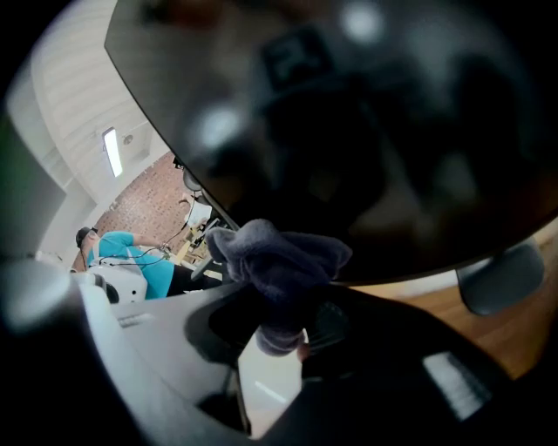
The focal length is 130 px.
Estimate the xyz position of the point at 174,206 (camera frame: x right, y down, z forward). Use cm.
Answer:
(-256.6, -30.3, 268.2)

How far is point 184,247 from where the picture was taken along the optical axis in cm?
170.2

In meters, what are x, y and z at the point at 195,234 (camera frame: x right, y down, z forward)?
(-1.975, 0.379, 2.741)

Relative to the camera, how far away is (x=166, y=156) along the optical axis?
257.5 cm

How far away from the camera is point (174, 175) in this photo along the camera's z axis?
8.938 ft

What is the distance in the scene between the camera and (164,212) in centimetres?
248.5

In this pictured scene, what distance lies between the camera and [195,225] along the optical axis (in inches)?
96.94

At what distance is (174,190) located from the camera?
270.4cm

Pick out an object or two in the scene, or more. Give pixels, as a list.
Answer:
- desk (500, 335)
- bunched cloth (282, 260)
- dark screen (349, 131)

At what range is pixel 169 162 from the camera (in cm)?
262.8

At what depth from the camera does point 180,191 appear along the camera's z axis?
281.7 centimetres
